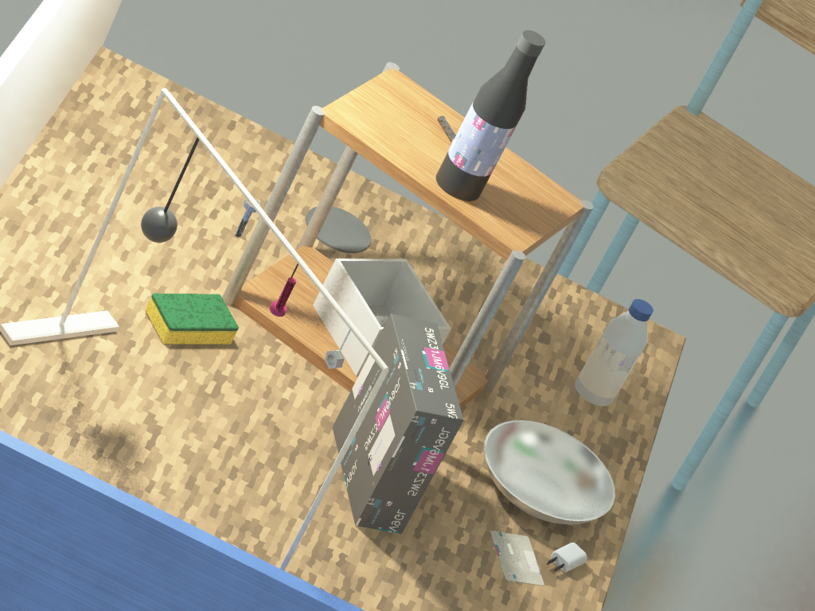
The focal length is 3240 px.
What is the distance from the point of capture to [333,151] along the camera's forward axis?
633.9 cm

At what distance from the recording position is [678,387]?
6.187 meters

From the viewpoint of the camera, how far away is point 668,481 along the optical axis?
5.936m

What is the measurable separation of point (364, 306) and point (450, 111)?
0.888ft

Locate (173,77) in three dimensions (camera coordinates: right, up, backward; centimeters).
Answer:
(-45.7, 44.4, -631.4)

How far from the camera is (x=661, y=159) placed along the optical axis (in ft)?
19.290

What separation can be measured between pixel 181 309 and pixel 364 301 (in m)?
0.236

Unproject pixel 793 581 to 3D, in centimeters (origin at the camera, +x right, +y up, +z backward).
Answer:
(69.7, -49.8, -585.4)

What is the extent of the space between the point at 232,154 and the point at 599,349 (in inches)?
22.79

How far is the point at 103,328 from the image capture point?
4.007 metres

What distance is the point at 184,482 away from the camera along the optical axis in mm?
3858

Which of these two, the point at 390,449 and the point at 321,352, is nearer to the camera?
the point at 390,449

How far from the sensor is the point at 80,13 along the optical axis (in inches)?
160.78

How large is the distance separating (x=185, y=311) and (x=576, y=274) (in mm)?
2360

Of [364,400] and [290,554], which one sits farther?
[364,400]

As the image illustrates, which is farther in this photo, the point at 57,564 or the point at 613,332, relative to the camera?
the point at 613,332

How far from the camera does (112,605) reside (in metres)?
3.621

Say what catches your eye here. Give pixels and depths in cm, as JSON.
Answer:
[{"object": "card", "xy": [516, 558], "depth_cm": 399.9}, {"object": "bottle", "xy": [489, 123], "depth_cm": 390.1}]
